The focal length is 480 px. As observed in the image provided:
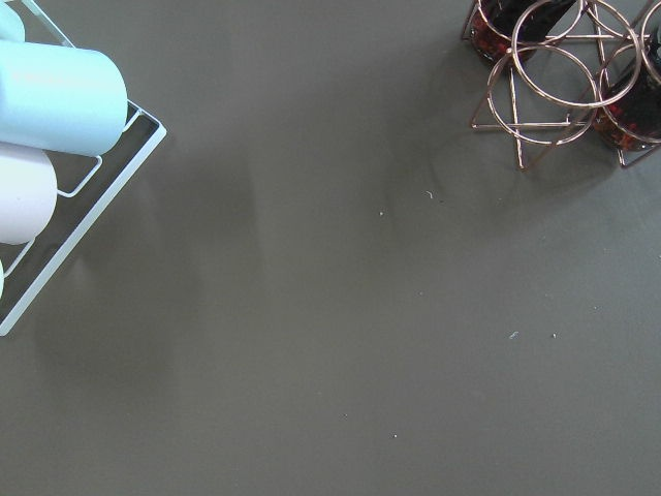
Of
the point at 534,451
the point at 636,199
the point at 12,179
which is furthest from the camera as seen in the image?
the point at 636,199

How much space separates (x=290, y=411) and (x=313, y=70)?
0.306 metres

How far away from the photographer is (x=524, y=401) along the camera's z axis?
0.387 meters

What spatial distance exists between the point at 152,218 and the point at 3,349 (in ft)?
0.540

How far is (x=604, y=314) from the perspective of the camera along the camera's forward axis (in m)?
0.399

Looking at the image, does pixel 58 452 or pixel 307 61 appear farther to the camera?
pixel 307 61

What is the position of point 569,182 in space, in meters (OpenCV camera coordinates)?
(0.210, -0.060, 0.423)

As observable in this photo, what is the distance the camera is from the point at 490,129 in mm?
435

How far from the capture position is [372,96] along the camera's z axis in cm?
44.4

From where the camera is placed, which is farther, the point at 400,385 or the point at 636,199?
the point at 636,199

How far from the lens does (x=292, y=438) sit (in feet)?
1.262

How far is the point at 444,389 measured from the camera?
390 mm

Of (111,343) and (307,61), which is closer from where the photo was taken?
(111,343)

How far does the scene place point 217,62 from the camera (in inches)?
17.90

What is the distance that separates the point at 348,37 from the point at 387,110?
0.273 ft

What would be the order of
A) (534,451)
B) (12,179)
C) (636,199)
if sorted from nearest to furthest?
(12,179) < (534,451) < (636,199)

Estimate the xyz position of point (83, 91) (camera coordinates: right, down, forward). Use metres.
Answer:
(-0.164, -0.106, 0.318)

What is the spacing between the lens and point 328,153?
434 mm

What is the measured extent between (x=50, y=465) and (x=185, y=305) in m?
0.164

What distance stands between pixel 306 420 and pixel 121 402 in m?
0.152

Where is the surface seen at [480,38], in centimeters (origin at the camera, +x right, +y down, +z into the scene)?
(13.4, -18.9, 42.8)

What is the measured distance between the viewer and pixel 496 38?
1.357ft

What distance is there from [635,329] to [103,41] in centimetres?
54.5
